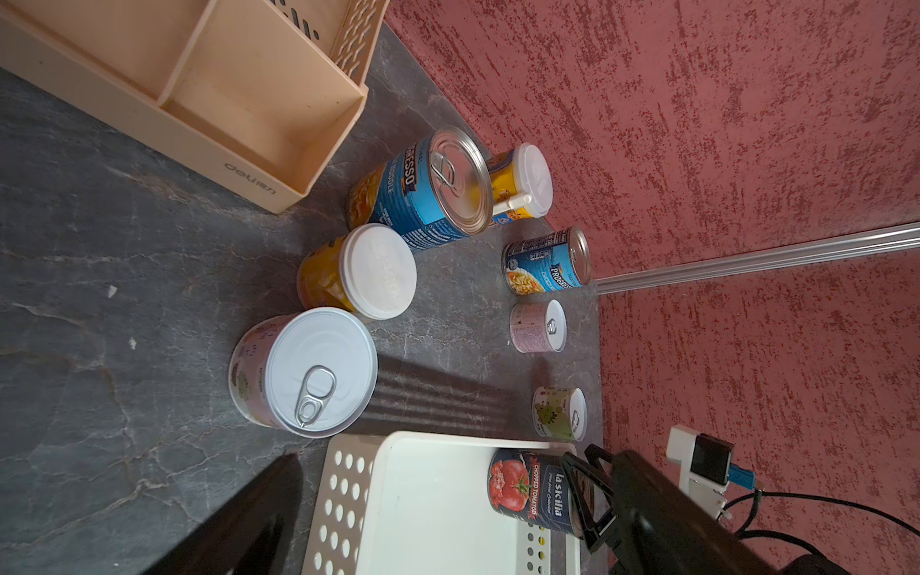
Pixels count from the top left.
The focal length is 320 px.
Input: For the beige slotted plastic file holder at (231,82), give the up-or-down offset from the gripper's boresight in the wrist image. (in mm) Tell me briefly.
Output: 104 millimeters up in the wrist view.
Input: How far apart are the jaw tips and the dark tomato can at (528,486)? (in mm) Tell me briefly.
Output: approx 338 millimeters
Input: What is the current distance between the fingertips and the small pink can at (538,320)? (in mm) Tell me briefly.
Output: Approximately 408 millimeters.
Input: How far laterally do the gripper fingers have to travel to be aligned with the blue-labelled can at (547,264)? (in mm) Tell me briefly.
Output: About 134 millimeters right.
Input: Is the target, the beige slotted plastic file holder at (231,82), left or right of where the fingers are? Answer in a sentence.
Output: The answer is left.
Input: From this vantage point, how far off is the blue-labelled can at (547,264)? (in mm) Tell me briefly.
Output: About 472 millimeters.
